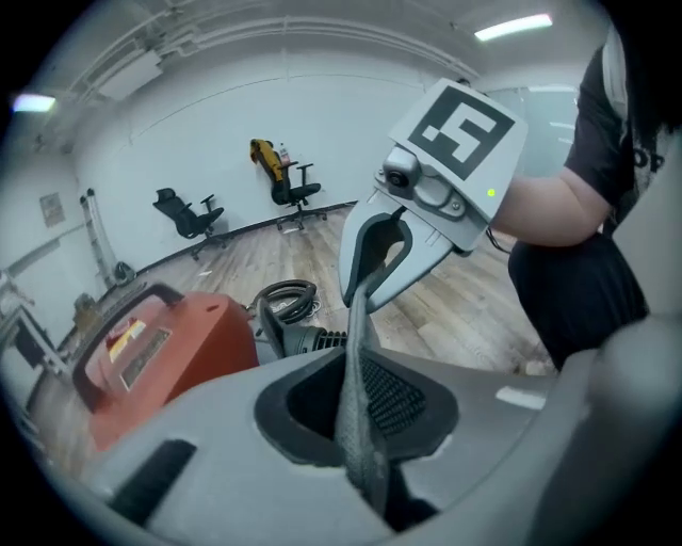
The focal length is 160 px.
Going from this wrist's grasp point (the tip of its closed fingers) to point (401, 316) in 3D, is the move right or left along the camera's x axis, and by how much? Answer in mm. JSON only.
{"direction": "right", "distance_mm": 220}

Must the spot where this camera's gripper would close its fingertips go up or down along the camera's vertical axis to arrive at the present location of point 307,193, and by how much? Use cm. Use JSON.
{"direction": "up", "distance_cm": 101.8}

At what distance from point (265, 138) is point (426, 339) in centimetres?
285.6

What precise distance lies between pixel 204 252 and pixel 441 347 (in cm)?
273.5

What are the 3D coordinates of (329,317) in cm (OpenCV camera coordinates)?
(-6.6, 19.9, 66.6)

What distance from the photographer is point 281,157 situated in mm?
1456

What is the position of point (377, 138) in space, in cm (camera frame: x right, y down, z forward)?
(53.9, -222.0, 222.9)

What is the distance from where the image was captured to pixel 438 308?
0.63 m

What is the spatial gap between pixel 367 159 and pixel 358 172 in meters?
0.27

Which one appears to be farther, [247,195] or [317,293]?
[247,195]

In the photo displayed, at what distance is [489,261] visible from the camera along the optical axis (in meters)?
0.84

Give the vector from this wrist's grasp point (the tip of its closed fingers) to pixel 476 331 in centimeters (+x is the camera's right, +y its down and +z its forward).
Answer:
(49.2, 17.8, 38.3)

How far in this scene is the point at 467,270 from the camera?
2.677ft

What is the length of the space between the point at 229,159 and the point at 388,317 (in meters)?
2.78

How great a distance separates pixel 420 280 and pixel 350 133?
257.5cm

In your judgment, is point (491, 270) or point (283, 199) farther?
point (283, 199)

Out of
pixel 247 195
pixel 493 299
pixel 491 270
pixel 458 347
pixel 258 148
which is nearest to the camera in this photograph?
pixel 458 347

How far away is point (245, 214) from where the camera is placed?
2.19 meters

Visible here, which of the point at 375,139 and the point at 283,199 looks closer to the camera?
the point at 283,199

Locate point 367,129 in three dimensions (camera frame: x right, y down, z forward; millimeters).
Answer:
(350, -2290, 2114)

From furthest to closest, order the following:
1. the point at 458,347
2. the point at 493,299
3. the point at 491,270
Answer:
the point at 491,270
the point at 493,299
the point at 458,347

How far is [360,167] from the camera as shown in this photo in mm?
2407

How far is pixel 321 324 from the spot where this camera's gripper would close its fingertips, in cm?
56.1

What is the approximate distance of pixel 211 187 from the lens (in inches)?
71.39

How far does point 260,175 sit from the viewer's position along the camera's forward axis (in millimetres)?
2003

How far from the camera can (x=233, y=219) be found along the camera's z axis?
215.0 centimetres

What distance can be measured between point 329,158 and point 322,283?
223.7 centimetres
